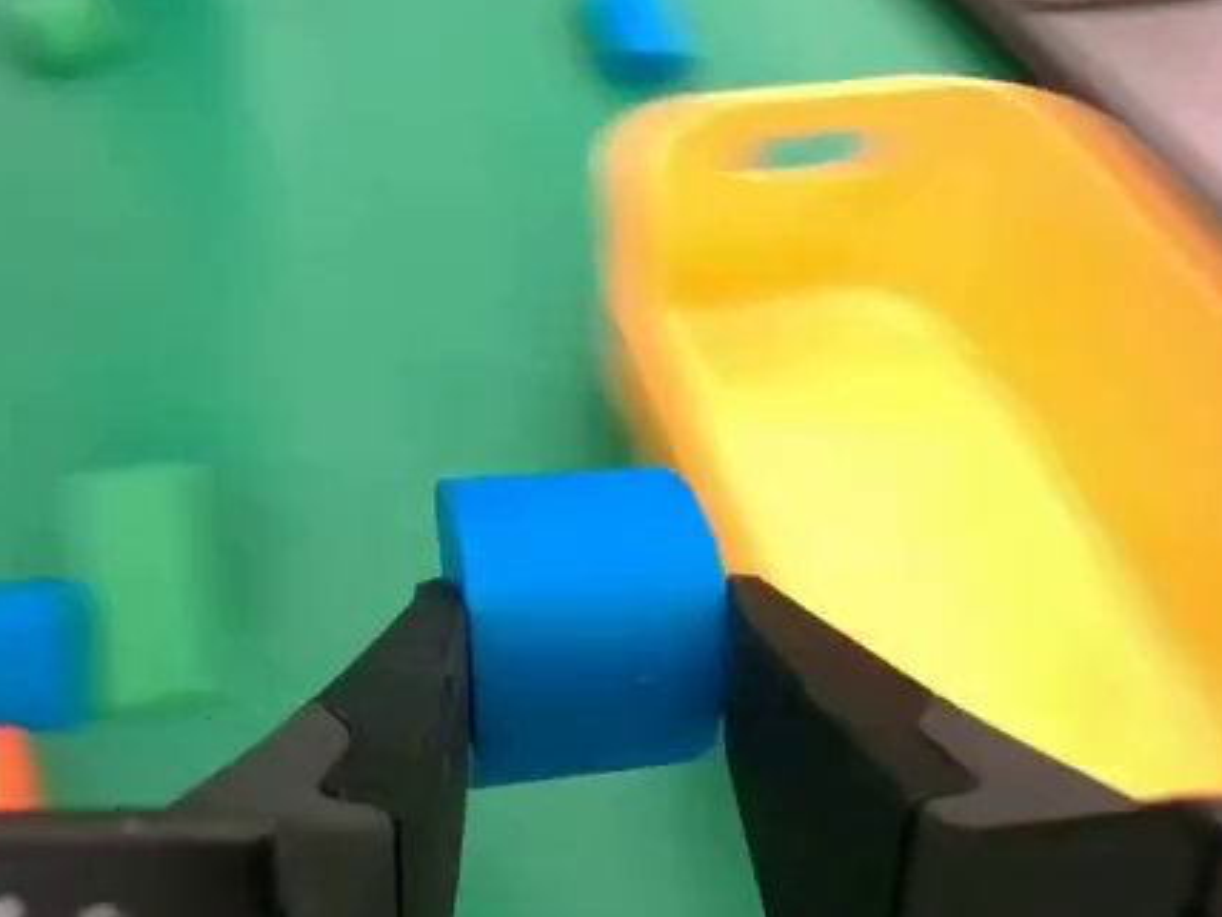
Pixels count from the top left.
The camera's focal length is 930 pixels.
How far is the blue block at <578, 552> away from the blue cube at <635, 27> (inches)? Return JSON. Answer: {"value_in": 13.2}
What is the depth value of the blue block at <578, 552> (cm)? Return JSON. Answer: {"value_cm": 9.9}
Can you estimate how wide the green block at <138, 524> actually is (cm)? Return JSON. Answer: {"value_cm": 3.1}
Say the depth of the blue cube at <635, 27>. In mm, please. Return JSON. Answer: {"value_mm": 373}
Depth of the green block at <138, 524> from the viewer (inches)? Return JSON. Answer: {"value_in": 9.8}
